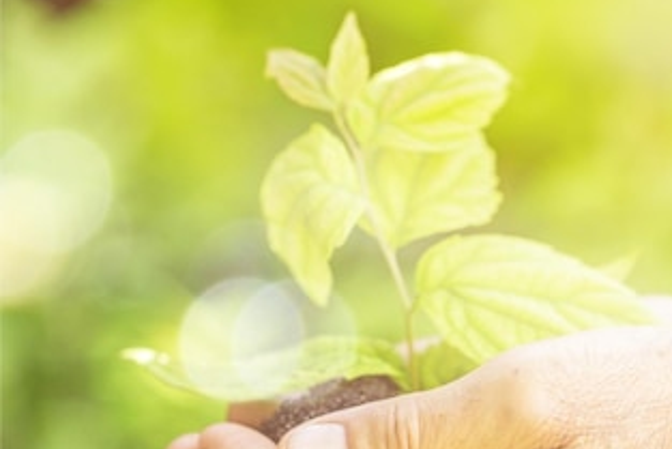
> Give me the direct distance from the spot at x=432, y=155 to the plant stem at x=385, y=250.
3.1 cm
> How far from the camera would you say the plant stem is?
76.3 cm.
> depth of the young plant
Looks like 76.4 cm.
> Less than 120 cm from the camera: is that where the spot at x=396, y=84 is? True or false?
True.
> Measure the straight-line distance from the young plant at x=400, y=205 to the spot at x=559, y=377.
The distance is about 7.4 cm.
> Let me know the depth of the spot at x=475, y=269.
Depth: 75.3 cm.
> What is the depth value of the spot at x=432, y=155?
About 75.9 cm.
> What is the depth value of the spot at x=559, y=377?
Close to 73.5 cm.
